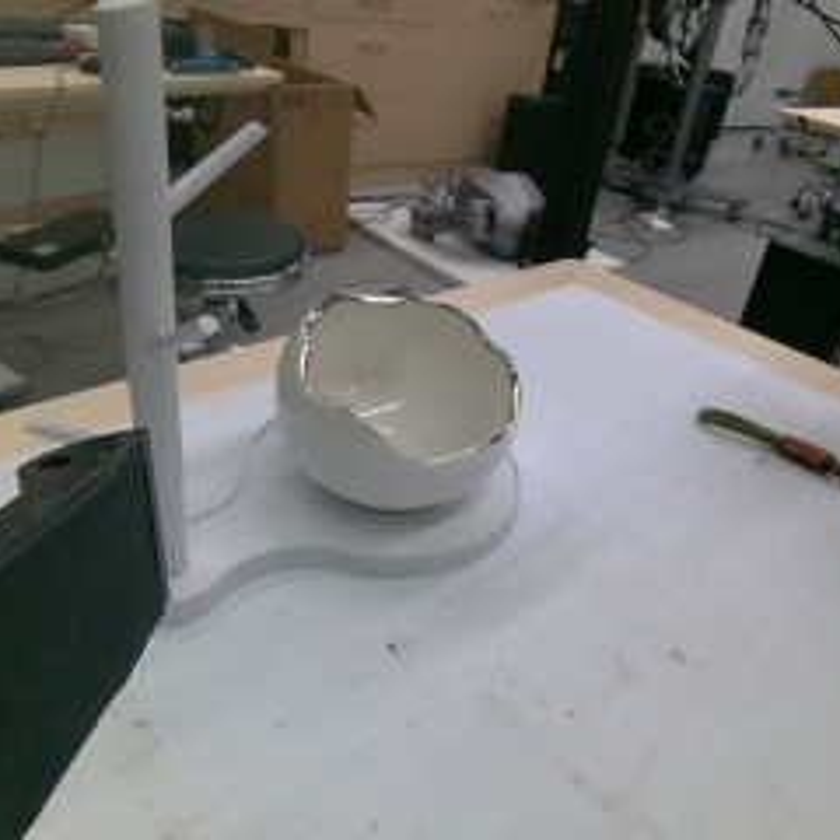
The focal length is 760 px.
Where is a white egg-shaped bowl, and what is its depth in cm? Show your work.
Pixel: (400, 383)
Edge pixels: (278, 400), (519, 400)
Size in pixels = 519 - 278 = 241 px
True size ~ 13.3 cm
Depth = focal length * true size / size in pixels = 760 * 13.3 / 241 = 41.9 cm
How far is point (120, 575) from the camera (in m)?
0.079
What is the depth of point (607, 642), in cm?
39.0
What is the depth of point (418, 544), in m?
0.415
